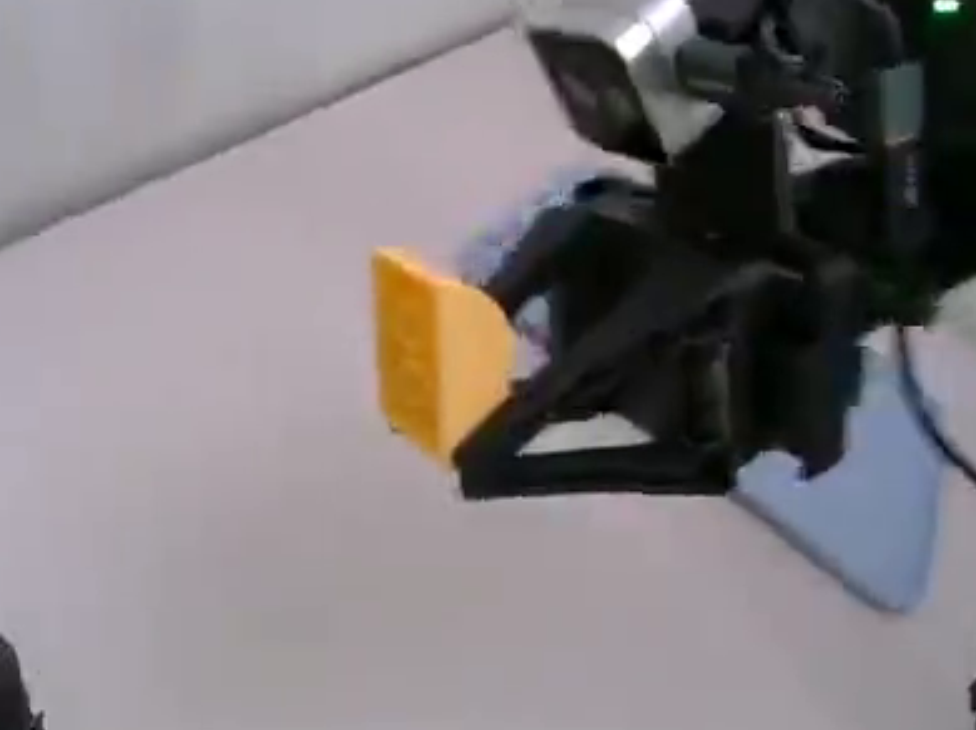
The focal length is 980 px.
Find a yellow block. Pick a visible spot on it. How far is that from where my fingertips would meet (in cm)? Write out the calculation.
Where the fingertips would meet: pixel (508, 691), depth ≈ 9.5 cm
Yellow block: pixel (445, 344), depth ≈ 22.5 cm
Ahead = object depth - fingertip depth = 22.5 - 9.5 = 13.0 cm
Right of the fingertips ≈ -1.4 cm
Down from the fingertips ≈ -3.2 cm
Total distance = √(ahead² + right² + down²) = √(13.0² + (-1.4)² + (-3.2)²) = 13.5 cm
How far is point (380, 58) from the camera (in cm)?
79.9
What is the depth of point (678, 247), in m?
0.256
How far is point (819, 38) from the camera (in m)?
0.241
